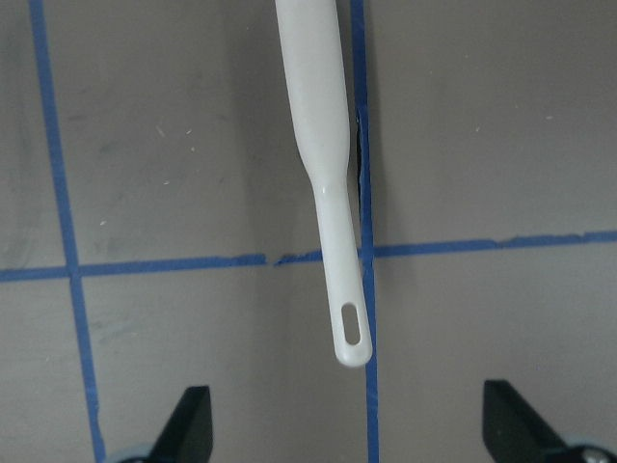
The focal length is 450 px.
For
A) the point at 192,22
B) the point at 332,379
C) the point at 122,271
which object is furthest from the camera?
the point at 332,379

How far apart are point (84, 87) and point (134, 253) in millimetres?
131

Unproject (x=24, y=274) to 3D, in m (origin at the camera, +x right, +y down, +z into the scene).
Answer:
(-0.228, 0.033, 0.357)

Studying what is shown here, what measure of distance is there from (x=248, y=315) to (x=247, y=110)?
0.166 m

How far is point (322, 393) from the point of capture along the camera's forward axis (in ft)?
1.274

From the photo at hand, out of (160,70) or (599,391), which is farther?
(599,391)

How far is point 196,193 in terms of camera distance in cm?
35.4

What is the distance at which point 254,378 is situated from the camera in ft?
1.255

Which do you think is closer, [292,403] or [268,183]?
[268,183]

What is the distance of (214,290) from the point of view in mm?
368

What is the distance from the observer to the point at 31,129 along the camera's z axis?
0.339 metres

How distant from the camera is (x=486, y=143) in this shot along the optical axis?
36.0 cm

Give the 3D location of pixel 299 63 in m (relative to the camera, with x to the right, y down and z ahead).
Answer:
(-0.007, -0.111, 0.292)

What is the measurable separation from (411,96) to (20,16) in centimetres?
29.7

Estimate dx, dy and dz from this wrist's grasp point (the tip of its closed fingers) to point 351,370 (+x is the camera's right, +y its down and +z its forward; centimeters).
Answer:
(2.4, 6.1, 22.6)

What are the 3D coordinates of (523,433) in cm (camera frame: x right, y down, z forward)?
(5.7, 5.3, 11.9)

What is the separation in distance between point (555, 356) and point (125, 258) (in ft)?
1.239

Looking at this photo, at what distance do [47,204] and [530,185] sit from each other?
0.388m

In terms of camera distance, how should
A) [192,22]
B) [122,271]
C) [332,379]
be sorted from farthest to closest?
1. [332,379]
2. [122,271]
3. [192,22]

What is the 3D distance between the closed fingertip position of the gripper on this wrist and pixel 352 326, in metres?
0.136

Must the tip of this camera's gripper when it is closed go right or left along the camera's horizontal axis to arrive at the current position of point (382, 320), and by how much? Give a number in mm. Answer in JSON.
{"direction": "right", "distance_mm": 49}

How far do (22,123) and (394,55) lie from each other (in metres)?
0.289

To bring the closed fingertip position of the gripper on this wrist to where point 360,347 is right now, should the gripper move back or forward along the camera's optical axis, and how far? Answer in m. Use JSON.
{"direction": "forward", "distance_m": 0.129}

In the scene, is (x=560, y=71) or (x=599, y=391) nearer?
(x=560, y=71)

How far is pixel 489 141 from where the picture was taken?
0.360 metres

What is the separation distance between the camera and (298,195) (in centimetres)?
35.9

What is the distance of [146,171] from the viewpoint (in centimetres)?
34.9
